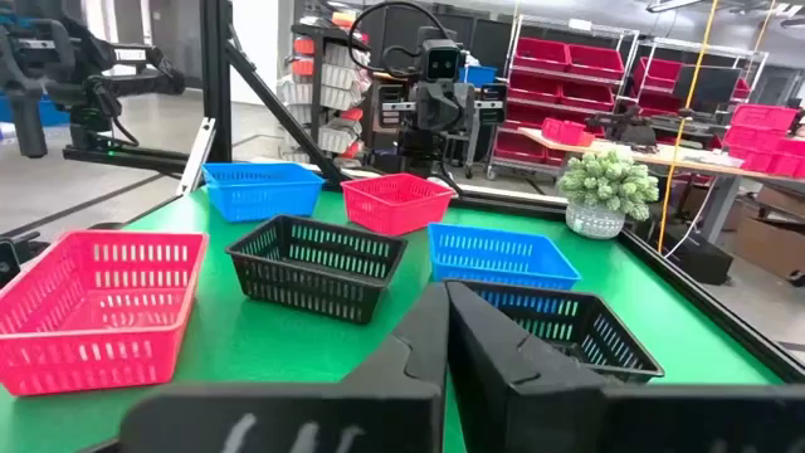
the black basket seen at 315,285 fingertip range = 11 in
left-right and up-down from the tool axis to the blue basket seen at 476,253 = right: 3 in, down: 6 in
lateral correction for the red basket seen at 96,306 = left
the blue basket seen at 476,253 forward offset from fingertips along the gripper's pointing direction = 14 in
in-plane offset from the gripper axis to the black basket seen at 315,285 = left: 4 in, down: 5 in
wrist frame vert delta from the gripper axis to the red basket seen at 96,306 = down: 5 in
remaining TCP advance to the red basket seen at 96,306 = 8 in
